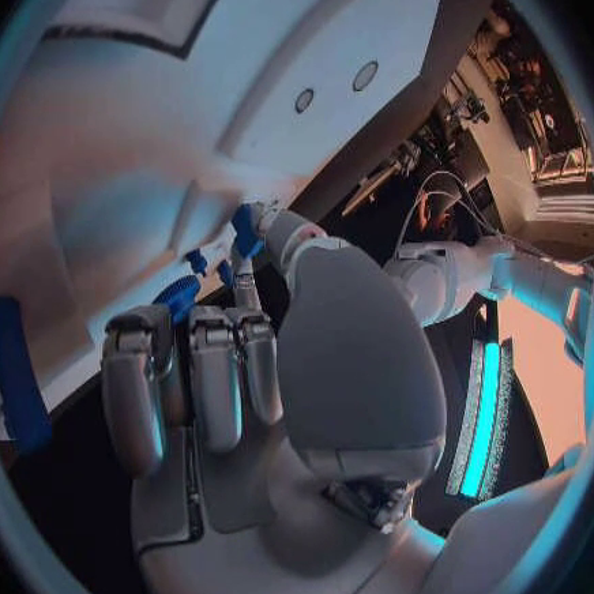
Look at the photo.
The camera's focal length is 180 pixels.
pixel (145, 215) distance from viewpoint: 6.4 centimeters
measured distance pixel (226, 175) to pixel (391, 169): 154.3 centimeters
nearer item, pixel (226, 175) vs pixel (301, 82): pixel (301, 82)
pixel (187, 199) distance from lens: 8.0 centimeters
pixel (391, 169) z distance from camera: 119.5 centimeters
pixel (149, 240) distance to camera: 7.9 centimeters
